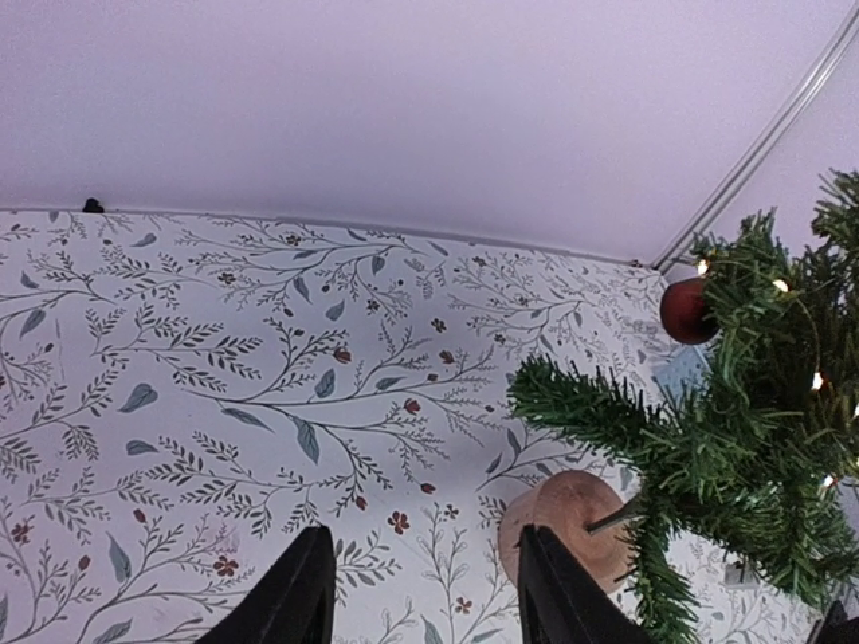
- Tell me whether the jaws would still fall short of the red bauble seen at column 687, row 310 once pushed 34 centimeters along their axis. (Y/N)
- N
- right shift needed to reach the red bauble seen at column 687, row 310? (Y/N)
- Y
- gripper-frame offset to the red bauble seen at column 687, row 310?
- 17.6 centimeters right, 2.8 centimeters down, 18.8 centimeters forward
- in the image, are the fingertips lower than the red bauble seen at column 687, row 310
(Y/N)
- Y
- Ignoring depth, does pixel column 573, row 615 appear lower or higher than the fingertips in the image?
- lower
